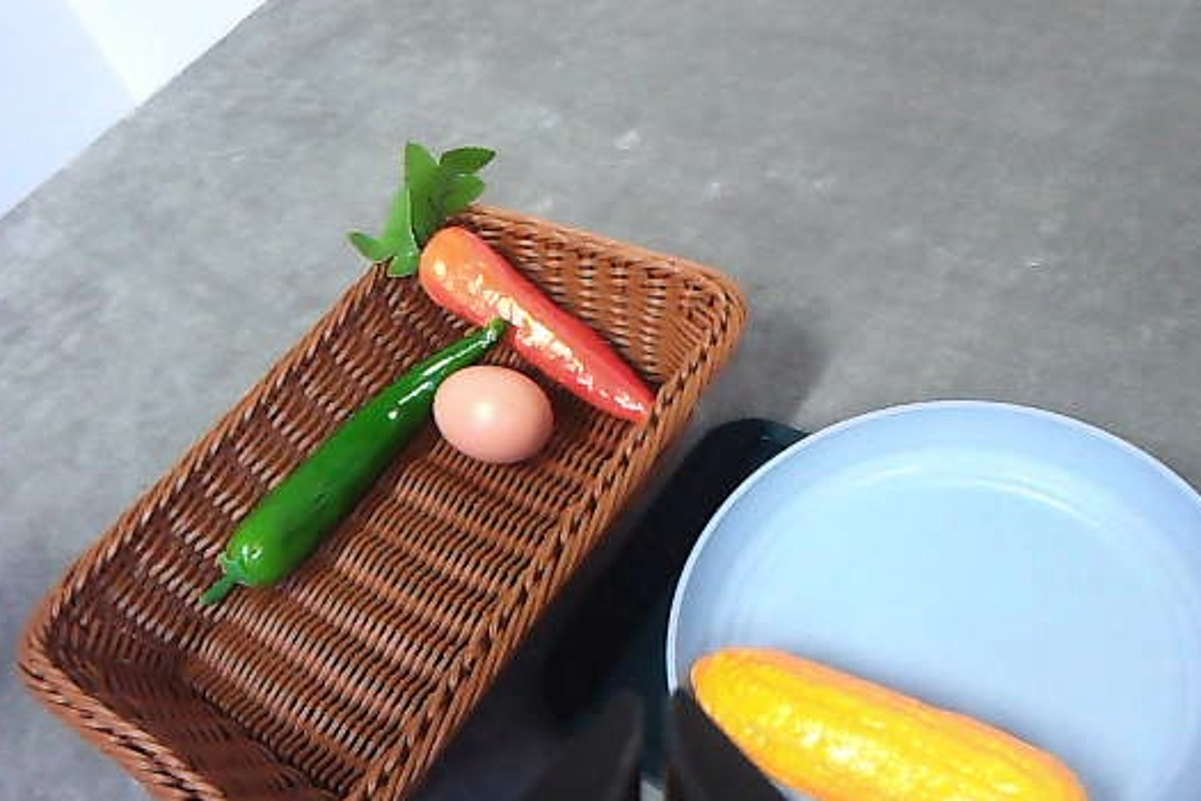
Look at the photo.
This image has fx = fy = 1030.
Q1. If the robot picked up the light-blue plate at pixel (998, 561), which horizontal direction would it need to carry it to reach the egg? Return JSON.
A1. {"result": "left"}

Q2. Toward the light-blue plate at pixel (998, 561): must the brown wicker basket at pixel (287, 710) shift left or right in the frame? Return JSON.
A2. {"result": "right"}

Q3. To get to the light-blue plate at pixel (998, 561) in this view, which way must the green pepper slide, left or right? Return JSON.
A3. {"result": "right"}

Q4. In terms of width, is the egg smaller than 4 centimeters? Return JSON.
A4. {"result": false}

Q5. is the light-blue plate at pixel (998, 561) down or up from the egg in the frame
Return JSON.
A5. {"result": "down"}

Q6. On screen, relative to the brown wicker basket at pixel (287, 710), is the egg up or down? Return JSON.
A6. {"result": "up"}

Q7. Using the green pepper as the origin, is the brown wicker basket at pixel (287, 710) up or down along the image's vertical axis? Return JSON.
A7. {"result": "down"}

